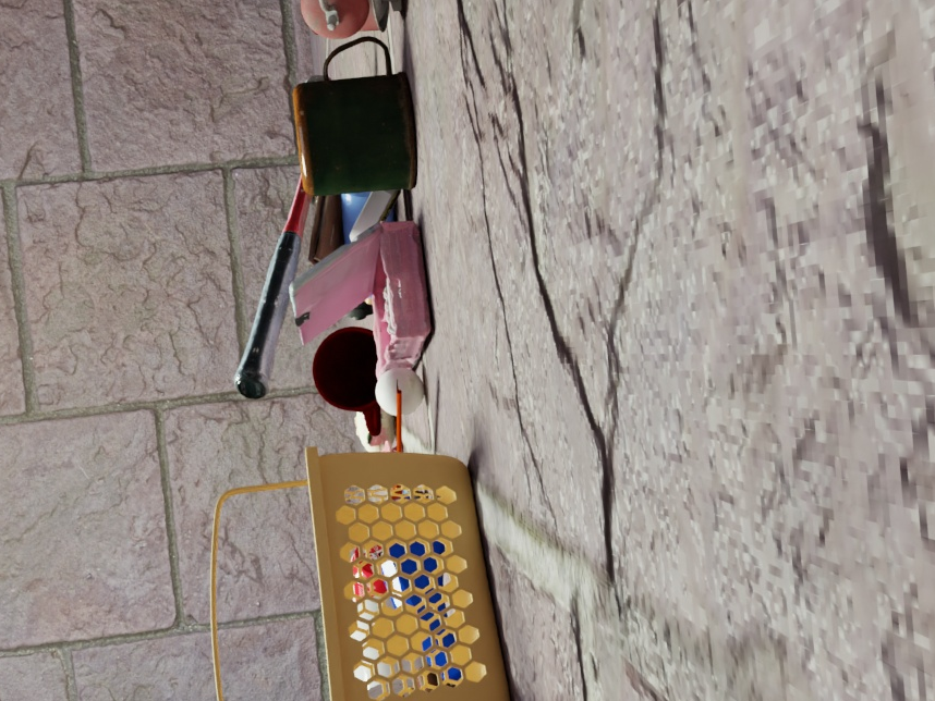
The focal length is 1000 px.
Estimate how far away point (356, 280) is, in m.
0.780
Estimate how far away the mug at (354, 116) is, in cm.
72.6
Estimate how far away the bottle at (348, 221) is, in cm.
93.2
